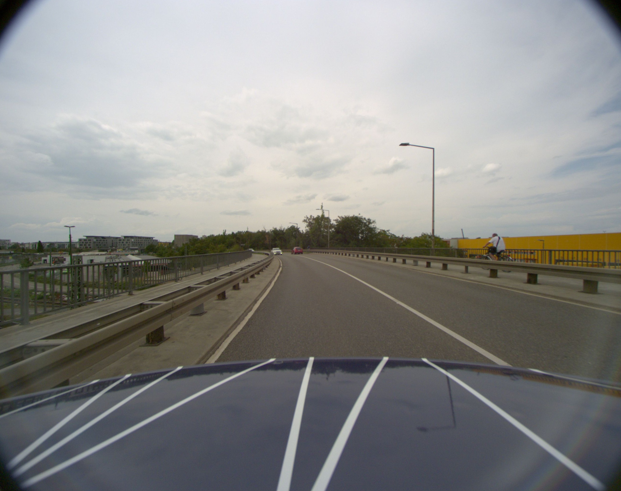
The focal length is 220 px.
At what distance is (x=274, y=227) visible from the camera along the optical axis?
238 ft

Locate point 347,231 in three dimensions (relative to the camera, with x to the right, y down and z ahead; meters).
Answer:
(7.73, -2.99, 45.31)

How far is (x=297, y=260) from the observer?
81.5 feet

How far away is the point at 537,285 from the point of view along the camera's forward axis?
248 inches

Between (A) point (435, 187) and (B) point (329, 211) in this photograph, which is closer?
(A) point (435, 187)

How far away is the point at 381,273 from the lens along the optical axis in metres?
10.3

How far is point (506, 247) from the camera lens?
9.18 meters

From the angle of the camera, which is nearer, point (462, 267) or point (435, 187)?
point (462, 267)

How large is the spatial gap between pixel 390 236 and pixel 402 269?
4082 cm

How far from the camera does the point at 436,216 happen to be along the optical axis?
16036 millimetres

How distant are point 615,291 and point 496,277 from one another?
8.58 feet

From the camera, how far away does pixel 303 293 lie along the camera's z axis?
7.48 m

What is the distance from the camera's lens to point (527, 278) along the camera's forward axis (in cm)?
745

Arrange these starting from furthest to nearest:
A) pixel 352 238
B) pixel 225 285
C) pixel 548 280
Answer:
pixel 352 238, pixel 548 280, pixel 225 285

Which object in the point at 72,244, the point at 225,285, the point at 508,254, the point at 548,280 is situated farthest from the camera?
the point at 72,244

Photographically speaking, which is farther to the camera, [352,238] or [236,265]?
[352,238]

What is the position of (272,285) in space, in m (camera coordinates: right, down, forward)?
(-1.55, 1.65, 9.12)

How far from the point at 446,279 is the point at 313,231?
143 ft

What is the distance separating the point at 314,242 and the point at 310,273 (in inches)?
1628

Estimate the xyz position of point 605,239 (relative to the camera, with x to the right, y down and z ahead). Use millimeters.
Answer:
(93114, -1929, 68325)

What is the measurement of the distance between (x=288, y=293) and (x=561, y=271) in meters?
7.69

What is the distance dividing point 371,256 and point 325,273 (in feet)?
38.5

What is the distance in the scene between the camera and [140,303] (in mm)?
5937
